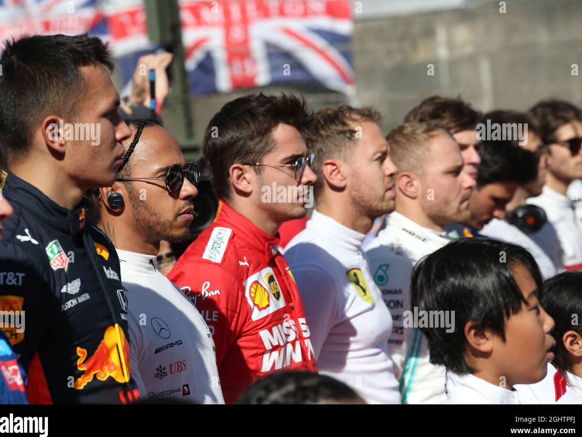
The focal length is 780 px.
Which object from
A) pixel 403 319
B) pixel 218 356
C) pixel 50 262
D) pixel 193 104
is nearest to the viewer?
pixel 50 262

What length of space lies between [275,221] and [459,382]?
1006mm

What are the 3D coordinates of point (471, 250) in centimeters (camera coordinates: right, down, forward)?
(67, 12, 289)

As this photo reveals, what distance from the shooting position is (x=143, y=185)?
111 inches

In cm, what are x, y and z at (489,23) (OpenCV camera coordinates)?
(242, -238, 955)

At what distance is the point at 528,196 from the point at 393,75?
13.2ft

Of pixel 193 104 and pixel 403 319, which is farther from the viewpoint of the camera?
pixel 193 104

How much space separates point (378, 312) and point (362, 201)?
59cm

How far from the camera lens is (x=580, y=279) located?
331 cm

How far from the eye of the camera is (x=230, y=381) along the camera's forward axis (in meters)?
2.94

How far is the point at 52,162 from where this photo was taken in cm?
219

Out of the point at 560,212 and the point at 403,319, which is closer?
the point at 403,319

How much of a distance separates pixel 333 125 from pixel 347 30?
2766 millimetres

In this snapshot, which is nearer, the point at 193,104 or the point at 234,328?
the point at 234,328

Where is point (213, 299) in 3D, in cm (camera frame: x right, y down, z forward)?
(-28, 30, 286)

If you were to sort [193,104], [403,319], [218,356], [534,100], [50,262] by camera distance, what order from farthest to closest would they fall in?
[534,100] → [193,104] → [403,319] → [218,356] → [50,262]

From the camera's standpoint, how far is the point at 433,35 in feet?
31.3

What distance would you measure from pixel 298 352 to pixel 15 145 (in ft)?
4.52

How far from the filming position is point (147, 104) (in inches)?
178

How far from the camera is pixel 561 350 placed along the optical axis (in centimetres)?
321

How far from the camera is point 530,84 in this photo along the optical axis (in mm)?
9504

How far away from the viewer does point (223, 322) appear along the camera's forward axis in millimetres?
2855

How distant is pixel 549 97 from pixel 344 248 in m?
6.52
